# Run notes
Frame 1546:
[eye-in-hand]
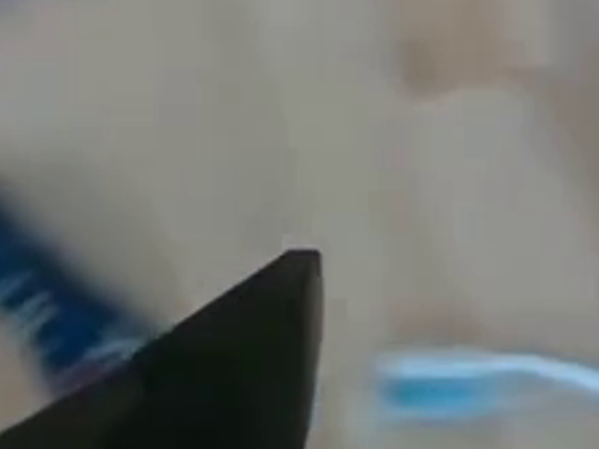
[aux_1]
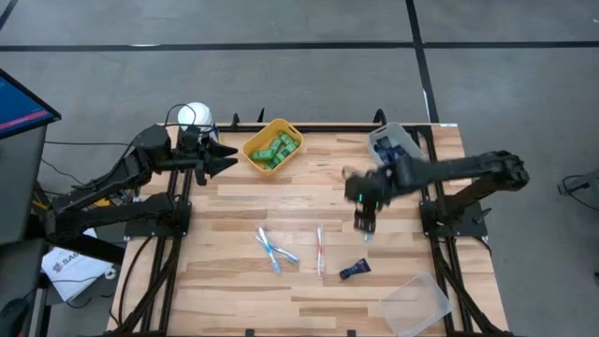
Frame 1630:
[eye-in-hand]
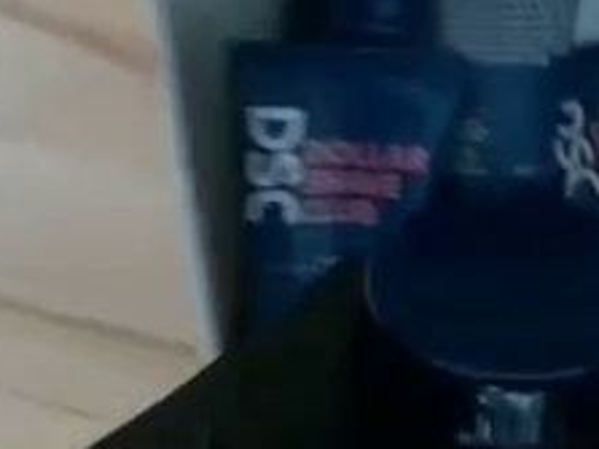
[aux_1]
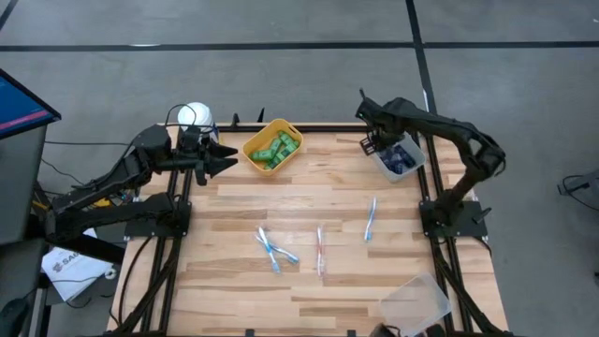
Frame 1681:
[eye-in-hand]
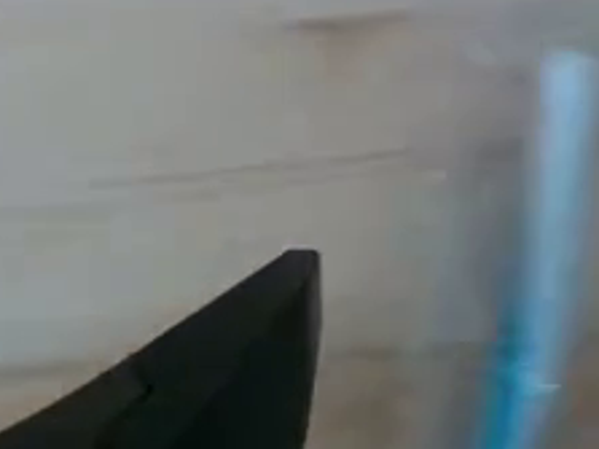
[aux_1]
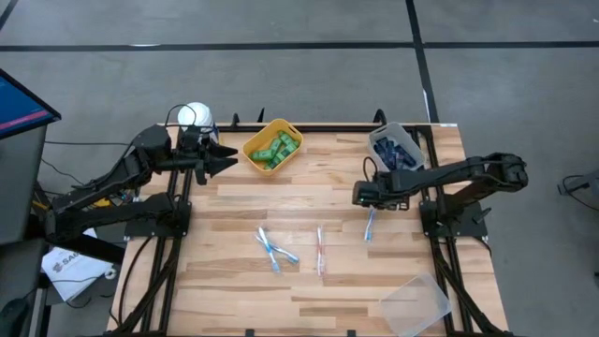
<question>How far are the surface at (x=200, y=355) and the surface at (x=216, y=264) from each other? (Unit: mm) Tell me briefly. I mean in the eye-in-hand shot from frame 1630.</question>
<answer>It's about 65 millimetres.</answer>
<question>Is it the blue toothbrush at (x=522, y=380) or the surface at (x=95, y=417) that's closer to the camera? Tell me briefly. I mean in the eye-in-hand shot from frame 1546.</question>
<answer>The surface at (x=95, y=417).</answer>
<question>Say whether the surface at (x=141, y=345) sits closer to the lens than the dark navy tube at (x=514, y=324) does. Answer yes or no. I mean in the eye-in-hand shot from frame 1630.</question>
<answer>No.</answer>
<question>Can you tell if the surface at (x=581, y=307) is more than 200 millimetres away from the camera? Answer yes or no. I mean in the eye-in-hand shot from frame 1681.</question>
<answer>No.</answer>
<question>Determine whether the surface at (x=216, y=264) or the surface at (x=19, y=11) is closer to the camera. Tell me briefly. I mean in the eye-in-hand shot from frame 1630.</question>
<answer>The surface at (x=216, y=264) is closer to the camera.</answer>
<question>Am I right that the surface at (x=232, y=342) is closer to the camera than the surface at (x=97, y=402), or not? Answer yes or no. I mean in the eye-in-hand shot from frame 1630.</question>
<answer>Yes.</answer>
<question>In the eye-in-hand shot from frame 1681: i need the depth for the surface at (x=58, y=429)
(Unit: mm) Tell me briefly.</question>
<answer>I'd estimate 67 millimetres.</answer>
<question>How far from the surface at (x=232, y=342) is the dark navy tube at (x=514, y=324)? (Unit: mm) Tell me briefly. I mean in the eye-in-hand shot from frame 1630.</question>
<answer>It comes to 88 millimetres.</answer>
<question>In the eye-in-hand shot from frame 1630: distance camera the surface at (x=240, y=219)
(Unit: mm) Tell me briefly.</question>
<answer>160 millimetres or so.</answer>
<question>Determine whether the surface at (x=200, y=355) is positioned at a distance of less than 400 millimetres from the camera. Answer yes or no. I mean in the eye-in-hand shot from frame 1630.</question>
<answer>Yes.</answer>
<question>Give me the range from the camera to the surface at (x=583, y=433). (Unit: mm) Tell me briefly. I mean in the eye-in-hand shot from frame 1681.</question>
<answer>Approximately 140 millimetres.</answer>
